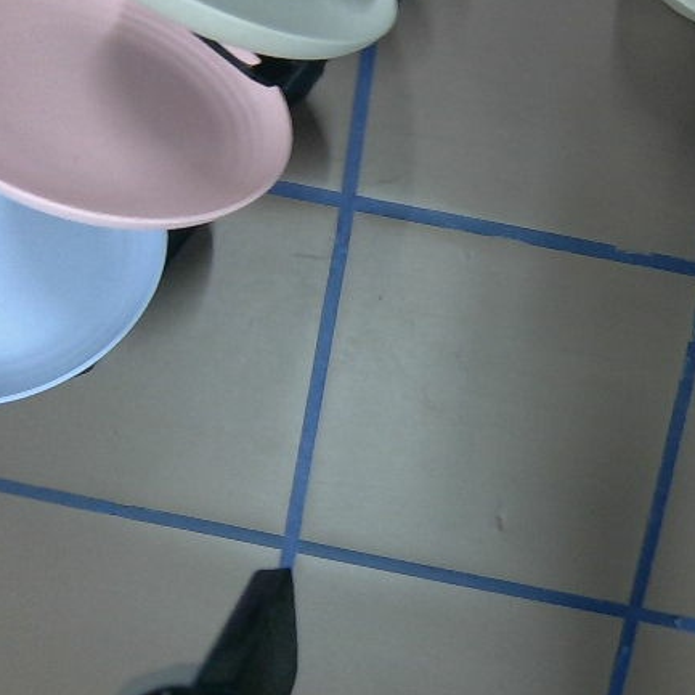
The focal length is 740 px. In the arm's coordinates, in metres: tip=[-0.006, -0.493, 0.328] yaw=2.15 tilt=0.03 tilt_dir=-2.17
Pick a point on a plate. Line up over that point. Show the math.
Plate: pixel (93, 111)
Going straight down, the gripper lands at: (489, 361)
Error right in the picture: about -0.213 m
Error up in the picture: about 0.153 m
Picture right, in the arm's axes = (cos(yaw), sin(yaw)) = (cos(2.15), sin(2.15)) = (-0.547, 0.837)
Picture up, in the arm's axes = (-sin(yaw), cos(yaw)) = (-0.837, -0.547)
Move = error right * picture right + error up * picture up = -0.213 * (-0.547, 0.837) + 0.153 * (-0.837, -0.547) = (-0.012, -0.262) m
Target = tip + move = (-0.006, -0.493) + (-0.012, -0.262) = (-0.018, -0.755) m
Distance to move = sqrt((-0.012)^2 + (-0.262)^2) = 0.262 m
Lined up to begin with (within 0.02 m)? 0.262 >= 0.02, so no
